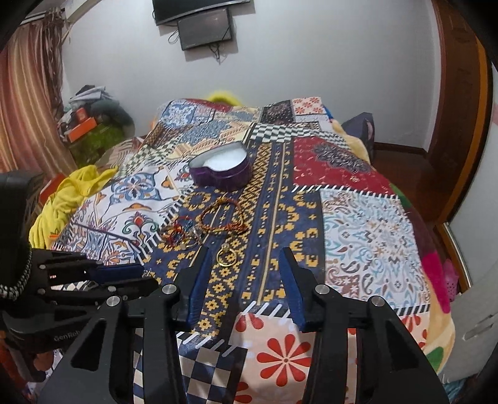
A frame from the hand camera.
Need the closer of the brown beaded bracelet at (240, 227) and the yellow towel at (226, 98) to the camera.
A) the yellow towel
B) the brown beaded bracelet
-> B)
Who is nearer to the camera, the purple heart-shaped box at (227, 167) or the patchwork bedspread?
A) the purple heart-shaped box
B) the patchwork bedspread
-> B)
